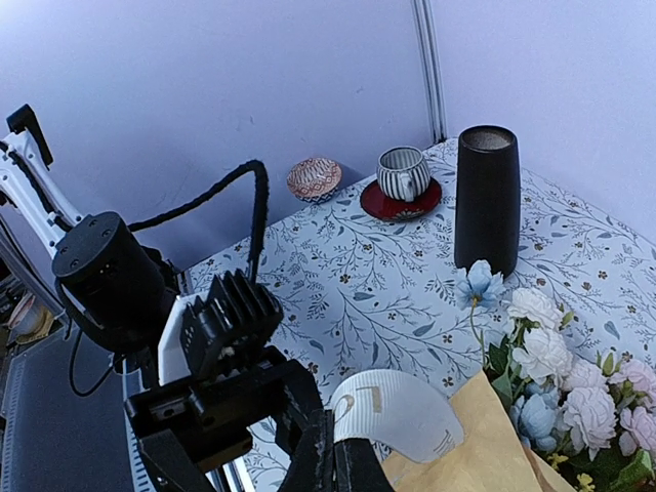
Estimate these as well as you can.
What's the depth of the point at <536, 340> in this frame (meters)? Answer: Around 0.300m
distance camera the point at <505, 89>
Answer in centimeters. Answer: Around 59.0cm
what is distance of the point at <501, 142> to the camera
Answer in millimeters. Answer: Around 358mm
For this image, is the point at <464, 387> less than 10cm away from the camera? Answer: No
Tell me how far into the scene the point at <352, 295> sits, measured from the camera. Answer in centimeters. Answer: Around 52.5cm
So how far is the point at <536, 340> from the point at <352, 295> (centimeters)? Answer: Around 28.6cm
